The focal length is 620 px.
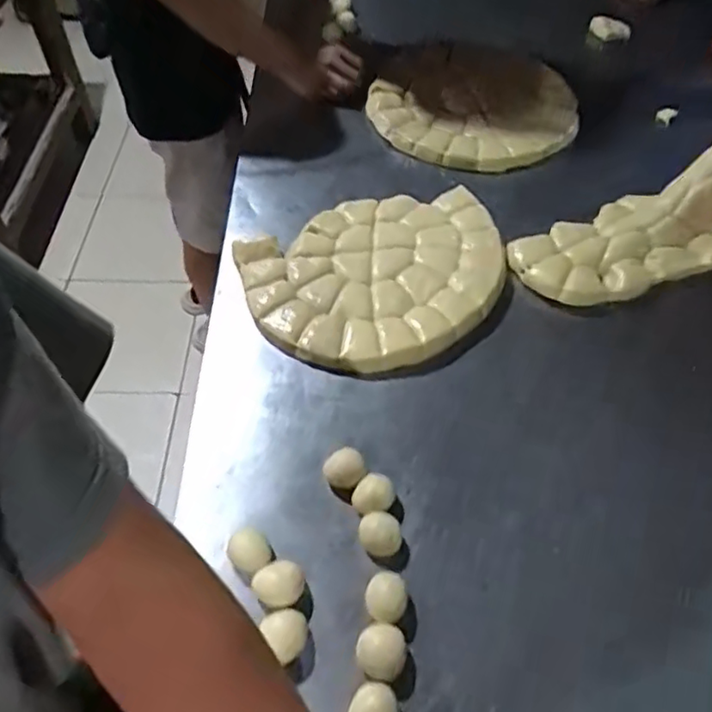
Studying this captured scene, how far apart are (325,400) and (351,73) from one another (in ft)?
1.914

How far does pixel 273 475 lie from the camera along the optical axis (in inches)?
24.20

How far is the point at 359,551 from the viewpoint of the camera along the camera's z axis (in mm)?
561

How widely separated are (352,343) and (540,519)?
262mm

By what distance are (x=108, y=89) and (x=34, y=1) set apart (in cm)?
36.0

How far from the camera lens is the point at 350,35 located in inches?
46.43

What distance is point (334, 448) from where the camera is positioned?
2.049 ft

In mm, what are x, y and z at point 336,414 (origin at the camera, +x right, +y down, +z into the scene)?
(-20, 61, 645)

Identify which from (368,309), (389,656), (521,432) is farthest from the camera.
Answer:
(368,309)

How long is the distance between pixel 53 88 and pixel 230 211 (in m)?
2.131

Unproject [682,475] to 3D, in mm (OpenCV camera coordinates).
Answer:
(297, 109, 567)

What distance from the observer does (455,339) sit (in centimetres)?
68.2

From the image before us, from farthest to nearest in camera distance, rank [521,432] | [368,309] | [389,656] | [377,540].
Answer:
[368,309]
[521,432]
[377,540]
[389,656]

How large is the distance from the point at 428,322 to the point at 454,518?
0.215 metres

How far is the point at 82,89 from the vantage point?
98.55 inches

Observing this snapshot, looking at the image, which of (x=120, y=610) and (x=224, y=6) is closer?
(x=120, y=610)

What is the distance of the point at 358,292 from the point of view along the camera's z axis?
71.3 centimetres

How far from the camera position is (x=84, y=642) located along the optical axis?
0.287 metres

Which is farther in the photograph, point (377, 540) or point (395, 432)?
point (395, 432)

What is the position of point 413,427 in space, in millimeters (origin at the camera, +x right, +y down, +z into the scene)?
(58, 73, 633)

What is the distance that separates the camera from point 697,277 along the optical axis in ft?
2.529

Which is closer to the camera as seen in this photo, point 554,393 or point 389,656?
point 389,656

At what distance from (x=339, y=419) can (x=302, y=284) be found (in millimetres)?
170
